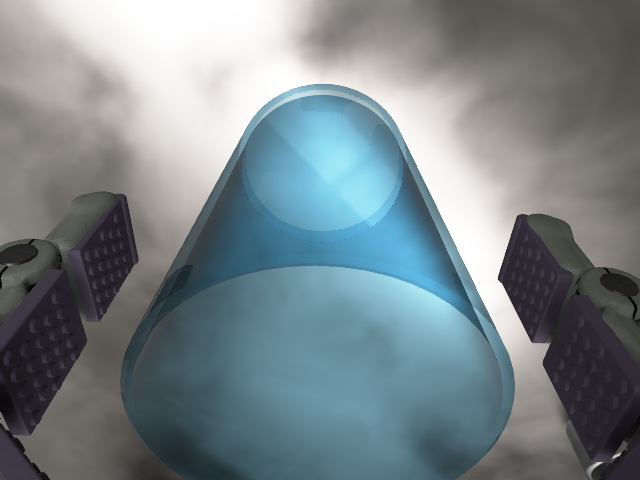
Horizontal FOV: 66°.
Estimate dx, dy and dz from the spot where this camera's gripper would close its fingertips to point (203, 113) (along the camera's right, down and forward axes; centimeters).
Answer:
(-4.9, -5.2, 6.5)

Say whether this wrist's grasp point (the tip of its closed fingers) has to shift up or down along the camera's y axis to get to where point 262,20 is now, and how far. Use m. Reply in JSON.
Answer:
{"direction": "up", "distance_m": 0.082}

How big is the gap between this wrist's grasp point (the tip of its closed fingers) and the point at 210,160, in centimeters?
9.7

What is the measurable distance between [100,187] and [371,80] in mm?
131

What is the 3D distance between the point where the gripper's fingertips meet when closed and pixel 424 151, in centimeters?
9.4

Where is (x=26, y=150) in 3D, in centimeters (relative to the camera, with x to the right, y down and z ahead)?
(-12.9, -3.9, 21.6)

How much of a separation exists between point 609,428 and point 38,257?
0.12 metres

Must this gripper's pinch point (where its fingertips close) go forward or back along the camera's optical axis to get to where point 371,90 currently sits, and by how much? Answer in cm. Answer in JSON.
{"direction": "forward", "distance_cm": 5.9}

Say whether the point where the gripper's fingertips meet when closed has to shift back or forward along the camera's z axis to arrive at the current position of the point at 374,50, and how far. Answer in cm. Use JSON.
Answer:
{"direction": "forward", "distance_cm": 5.1}

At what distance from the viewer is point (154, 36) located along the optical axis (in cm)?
18.9

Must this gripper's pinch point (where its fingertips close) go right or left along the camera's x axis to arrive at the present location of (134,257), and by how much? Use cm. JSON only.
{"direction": "left", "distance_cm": 5.4}

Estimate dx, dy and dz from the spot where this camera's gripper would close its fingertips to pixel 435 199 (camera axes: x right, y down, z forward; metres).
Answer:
(0.053, -0.018, 0.086)

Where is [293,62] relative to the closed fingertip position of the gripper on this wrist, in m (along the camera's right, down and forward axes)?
(-0.011, -0.069, 0.053)

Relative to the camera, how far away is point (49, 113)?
20.6cm

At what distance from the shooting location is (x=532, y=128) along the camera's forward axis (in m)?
0.21

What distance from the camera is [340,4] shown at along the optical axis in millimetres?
182

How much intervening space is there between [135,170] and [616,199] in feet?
0.72

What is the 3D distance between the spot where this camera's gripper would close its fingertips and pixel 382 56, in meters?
0.09

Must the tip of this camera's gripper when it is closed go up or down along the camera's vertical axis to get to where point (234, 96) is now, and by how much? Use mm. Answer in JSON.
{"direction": "up", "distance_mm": 58}

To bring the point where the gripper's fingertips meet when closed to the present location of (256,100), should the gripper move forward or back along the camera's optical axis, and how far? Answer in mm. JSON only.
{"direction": "forward", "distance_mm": 62}
